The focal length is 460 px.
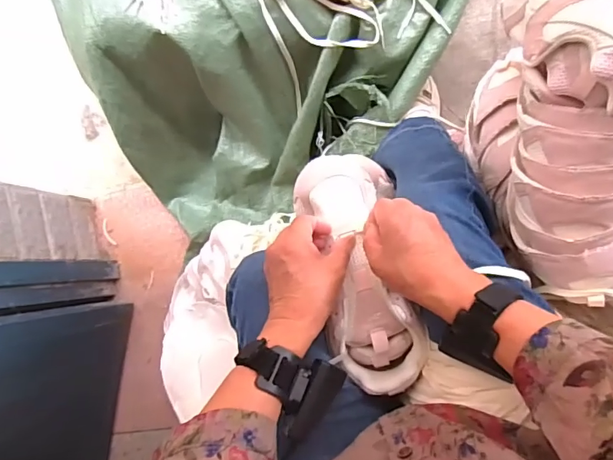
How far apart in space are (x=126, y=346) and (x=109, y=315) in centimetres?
11.3

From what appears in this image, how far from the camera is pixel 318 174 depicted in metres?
0.468

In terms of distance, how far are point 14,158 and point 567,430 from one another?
56.81 inches

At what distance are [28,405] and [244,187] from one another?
19.08 inches

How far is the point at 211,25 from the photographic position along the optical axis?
0.714 metres

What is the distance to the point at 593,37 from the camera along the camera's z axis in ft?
1.250

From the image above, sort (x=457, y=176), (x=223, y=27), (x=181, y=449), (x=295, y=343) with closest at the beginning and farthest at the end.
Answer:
(x=181, y=449), (x=295, y=343), (x=457, y=176), (x=223, y=27)

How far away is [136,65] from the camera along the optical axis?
2.501 feet

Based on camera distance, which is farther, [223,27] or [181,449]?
[223,27]

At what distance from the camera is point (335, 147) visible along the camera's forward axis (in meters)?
0.813

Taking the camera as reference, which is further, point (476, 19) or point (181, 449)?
point (476, 19)

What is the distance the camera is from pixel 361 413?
17.56 inches

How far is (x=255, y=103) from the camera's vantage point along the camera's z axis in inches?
31.41

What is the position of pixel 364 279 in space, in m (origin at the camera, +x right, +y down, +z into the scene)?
(0.060, 0.050, 0.442)

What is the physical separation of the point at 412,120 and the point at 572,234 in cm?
35.4

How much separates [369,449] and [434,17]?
0.630m

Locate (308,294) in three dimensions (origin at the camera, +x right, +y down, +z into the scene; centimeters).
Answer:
(0.4, 5.6, 38.0)

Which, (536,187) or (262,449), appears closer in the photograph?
(262,449)

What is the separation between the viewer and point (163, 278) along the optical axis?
0.964 m

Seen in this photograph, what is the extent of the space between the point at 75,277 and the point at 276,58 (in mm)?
525

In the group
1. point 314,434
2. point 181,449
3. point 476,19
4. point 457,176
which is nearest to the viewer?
point 181,449

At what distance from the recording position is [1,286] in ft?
2.420

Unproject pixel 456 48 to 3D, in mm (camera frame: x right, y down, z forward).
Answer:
(292, -345, 877)
